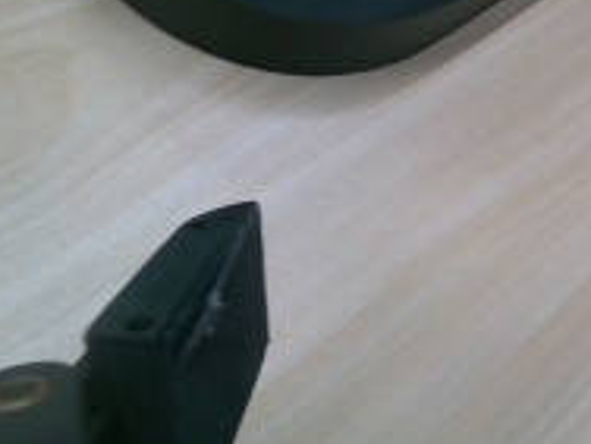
So how far away from us is the surface at column 567, row 77 in this picture? Answer in a sentence.
Answer:
The surface at column 567, row 77 is at a depth of 0.232 m.
Looking at this photo, what's the depth of the surface at column 155, row 370? Answer in a sentence.
Answer:
The camera's distance to the surface at column 155, row 370 comes out to 0.071 m.
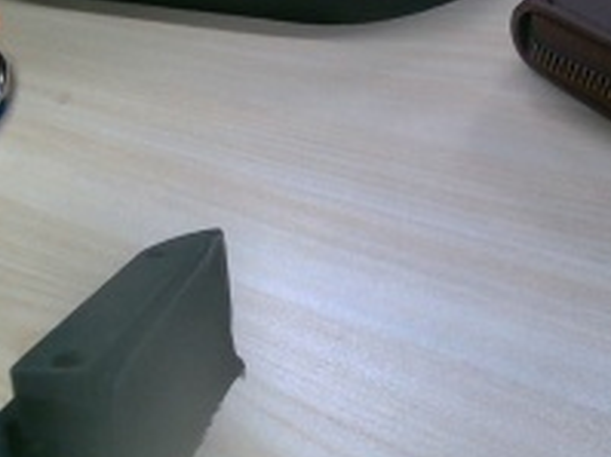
So how far away from us is the surface at column 90, row 65 in this picture? Answer in a sentence.
Answer:
The surface at column 90, row 65 is at a depth of 0.266 m.
Looking at this photo, what's the depth of the surface at column 440, row 105? Answer in a sentence.
Answer:
The camera's distance to the surface at column 440, row 105 comes out to 0.194 m.
